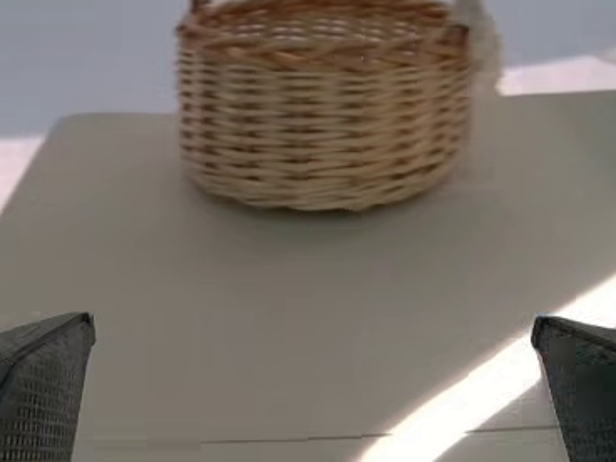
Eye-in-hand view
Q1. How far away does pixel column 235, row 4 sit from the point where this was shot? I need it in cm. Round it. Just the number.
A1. 53

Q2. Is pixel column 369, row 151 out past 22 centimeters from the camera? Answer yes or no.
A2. yes

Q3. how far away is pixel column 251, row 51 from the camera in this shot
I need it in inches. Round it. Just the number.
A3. 16

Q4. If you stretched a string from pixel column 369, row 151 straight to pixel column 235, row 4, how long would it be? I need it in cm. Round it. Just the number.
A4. 19

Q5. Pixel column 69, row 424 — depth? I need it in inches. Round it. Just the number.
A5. 3

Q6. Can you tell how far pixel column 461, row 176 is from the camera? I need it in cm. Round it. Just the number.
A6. 49

